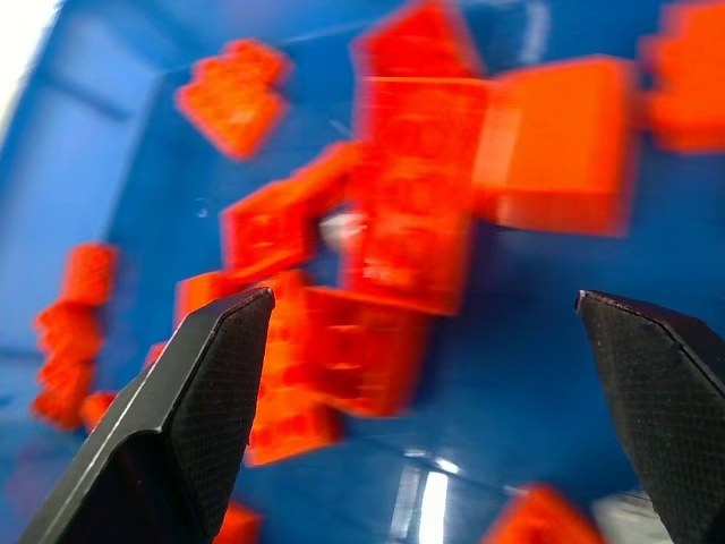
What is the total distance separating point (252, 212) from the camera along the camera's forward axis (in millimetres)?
181

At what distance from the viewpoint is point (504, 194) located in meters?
0.122

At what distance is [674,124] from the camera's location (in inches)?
4.46

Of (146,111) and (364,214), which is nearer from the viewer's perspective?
(364,214)

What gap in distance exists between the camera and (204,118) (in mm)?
222

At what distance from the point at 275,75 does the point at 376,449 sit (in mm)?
170

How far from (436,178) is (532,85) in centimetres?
3.6

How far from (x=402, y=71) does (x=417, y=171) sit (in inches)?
1.59

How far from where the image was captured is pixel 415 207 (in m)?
0.131

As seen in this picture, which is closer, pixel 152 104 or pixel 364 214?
pixel 364 214

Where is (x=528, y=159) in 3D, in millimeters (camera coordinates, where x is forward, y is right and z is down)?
(118, 45, -30)

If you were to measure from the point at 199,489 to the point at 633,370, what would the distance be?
7.6cm

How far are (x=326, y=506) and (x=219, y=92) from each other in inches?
7.47

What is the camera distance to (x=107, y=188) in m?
0.252

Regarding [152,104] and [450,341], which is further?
[152,104]

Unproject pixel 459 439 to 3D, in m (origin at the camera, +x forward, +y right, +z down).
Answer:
(0.132, 0.031, 0.050)

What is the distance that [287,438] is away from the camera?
14.4 centimetres

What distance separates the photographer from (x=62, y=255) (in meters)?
0.238

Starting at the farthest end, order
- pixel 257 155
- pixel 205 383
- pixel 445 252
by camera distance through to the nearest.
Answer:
pixel 257 155 > pixel 445 252 > pixel 205 383

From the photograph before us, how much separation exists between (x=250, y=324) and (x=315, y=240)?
0.302ft

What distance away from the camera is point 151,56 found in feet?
0.821

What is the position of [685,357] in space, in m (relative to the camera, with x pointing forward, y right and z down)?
(0.068, 0.051, 0.013)

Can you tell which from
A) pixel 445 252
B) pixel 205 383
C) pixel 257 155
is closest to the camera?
pixel 205 383
